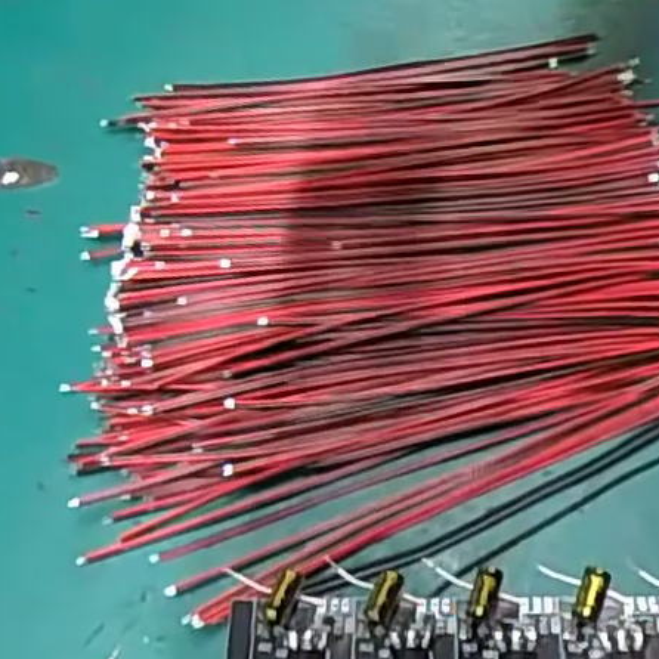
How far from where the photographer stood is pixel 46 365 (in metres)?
0.226

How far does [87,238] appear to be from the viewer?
9.47 inches

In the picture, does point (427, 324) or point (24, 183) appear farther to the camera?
point (24, 183)

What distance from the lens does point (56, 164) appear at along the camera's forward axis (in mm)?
257

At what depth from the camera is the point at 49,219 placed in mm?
248

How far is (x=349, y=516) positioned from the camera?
20.2 cm

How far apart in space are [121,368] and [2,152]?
8.9cm

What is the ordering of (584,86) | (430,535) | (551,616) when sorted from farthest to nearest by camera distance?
(584,86)
(430,535)
(551,616)

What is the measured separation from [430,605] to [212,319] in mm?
95

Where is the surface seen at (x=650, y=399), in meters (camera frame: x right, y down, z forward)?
(0.075, 0.016, 0.207)

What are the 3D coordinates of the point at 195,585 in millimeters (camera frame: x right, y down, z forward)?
(-28, 54, 196)

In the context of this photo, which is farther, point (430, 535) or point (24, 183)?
point (24, 183)

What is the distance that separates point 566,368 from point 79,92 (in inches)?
6.54

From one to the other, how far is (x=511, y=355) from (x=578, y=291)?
0.075 ft

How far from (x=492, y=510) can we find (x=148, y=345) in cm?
8.8

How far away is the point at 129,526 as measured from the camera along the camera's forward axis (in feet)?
0.666

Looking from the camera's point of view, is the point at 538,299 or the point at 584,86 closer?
the point at 538,299

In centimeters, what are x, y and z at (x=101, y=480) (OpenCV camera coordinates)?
(-5.2, 3.4, 21.0)

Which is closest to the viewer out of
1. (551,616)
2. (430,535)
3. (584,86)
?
(551,616)

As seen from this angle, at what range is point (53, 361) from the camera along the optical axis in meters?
0.226

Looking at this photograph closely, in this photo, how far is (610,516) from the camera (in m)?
0.197

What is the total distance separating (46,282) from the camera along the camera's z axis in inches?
9.40
